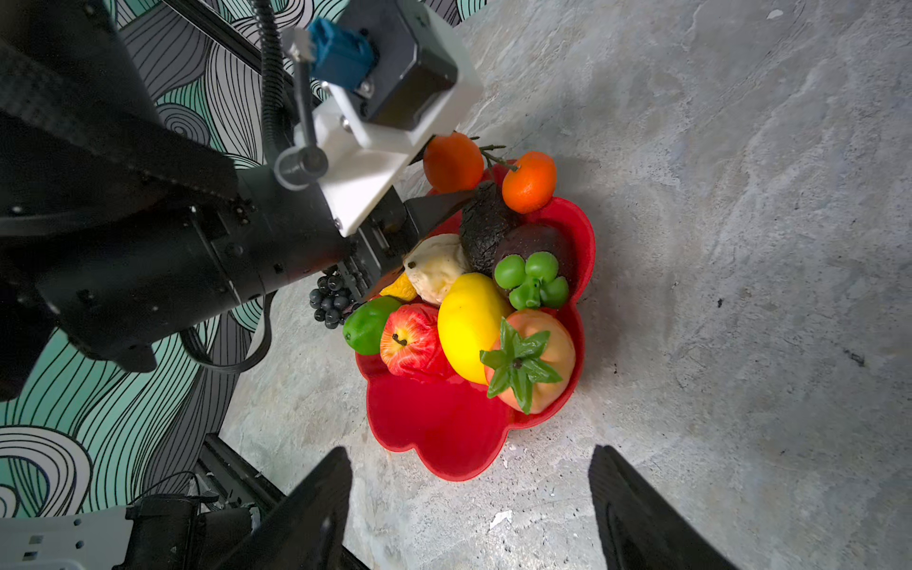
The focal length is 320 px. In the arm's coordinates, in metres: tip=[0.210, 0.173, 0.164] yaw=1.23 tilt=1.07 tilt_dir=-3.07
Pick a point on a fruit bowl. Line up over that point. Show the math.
Fruit bowl: at (434, 424)
Where the gripper would land: (610, 461)
Error right in the picture ≈ -0.134 m
Error up in the picture ≈ 0.025 m
Picture right, in the arm's axes = (cos(yaw), sin(yaw)) = (cos(1.23), sin(1.23)) = (0.334, 0.942)
Picture up, in the arm's axes = (-sin(yaw), cos(yaw)) = (-0.942, 0.334)
Move = error right × picture right + error up × picture up = -0.134 × (0.334, 0.942) + 0.025 × (-0.942, 0.334) = (-0.068, -0.118) m
Target = tip + move = (0.210, 0.173) + (-0.068, -0.118) = (0.142, 0.055) m
Length of the move = √((-0.068)² + (-0.118)²) = 0.136 m
Lined up before moving (within 0.02 m)? 0.136 ≥ 0.02, so no
